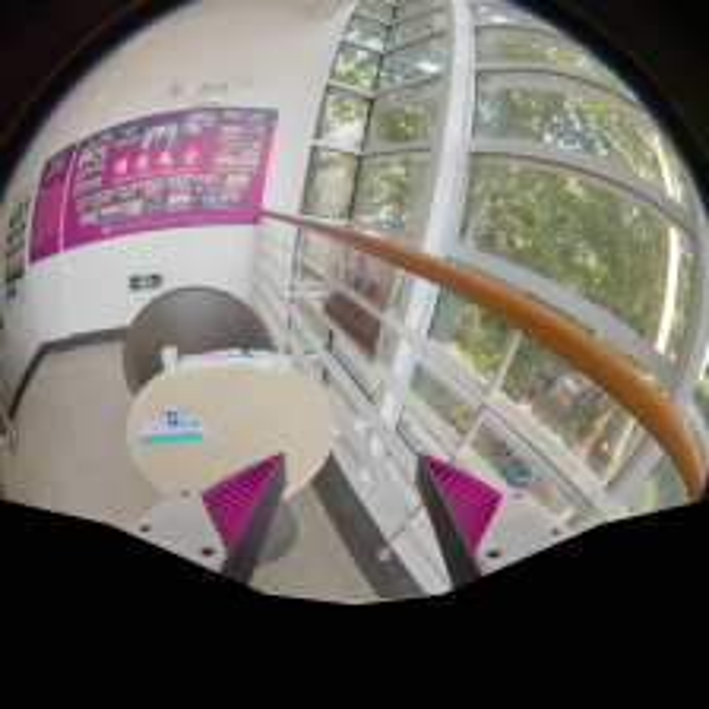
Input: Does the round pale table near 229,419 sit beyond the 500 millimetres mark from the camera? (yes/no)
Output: Yes.
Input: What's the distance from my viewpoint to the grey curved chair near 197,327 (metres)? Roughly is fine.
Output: Depth: 1.31 metres.
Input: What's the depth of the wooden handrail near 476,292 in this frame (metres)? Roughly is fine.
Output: 0.46 metres, roughly.
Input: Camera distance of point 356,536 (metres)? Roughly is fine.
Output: Point 356,536 sits about 1.14 metres away.
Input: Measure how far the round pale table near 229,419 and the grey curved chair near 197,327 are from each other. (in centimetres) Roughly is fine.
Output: ~89 centimetres
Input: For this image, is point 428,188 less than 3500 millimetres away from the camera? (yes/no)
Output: Yes.
